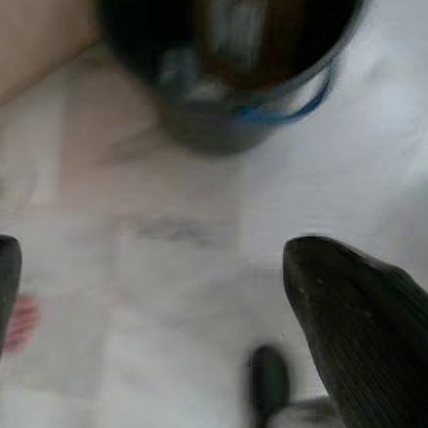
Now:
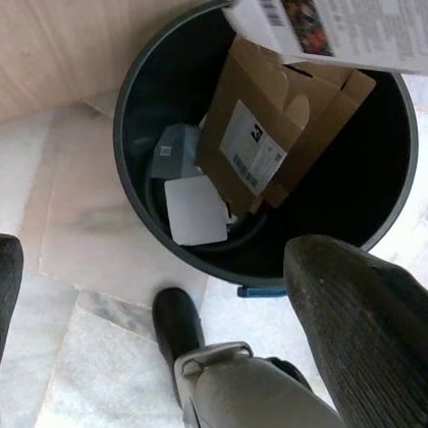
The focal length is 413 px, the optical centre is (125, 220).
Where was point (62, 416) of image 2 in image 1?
[131, 333]
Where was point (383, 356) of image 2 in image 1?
on the gripper
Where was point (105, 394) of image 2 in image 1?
[166, 305]
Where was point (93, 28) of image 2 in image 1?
out of view
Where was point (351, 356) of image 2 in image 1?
on the gripper
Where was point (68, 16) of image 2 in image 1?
out of view
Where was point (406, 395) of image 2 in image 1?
on the gripper
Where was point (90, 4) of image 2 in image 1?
out of view
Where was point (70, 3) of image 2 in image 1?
out of view
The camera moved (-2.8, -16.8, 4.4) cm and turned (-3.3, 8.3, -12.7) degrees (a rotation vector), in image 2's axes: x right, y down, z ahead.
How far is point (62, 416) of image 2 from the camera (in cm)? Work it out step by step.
Match in image 1: (131, 333)
Lens distortion: small
Corrected for the turn = (131, 333) rotated by (3.3, -8.3, 12.7) degrees = (49, 301)
Shift in y = 301 − 416 = -115 px
Pixels from centre = 301 − 220 = 81 px
Depth = (focal length × move down − pixels from centre × move ahead) ÷ shift = (413 × (-16.8) − 81 × 4.4) ÷ (-115) = (-6938.4 − 356.4) ÷ (-115) = -7294.8 ÷ (-115) = 63.4 cm
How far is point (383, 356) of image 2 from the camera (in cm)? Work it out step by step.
Match in image 1: it moves with the camera, so can't triangulate
Estimated depth ≈ 6.4 cm
